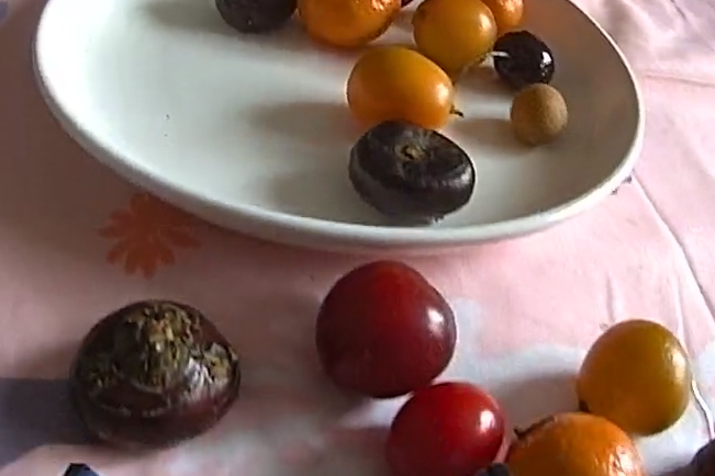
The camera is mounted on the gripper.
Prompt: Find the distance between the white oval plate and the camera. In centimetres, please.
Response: 25.5 cm

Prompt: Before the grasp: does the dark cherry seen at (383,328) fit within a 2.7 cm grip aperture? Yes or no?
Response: no

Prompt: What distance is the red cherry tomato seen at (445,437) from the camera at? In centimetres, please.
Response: 16.4 cm

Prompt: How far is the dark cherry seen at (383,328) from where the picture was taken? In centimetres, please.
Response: 17.4 cm

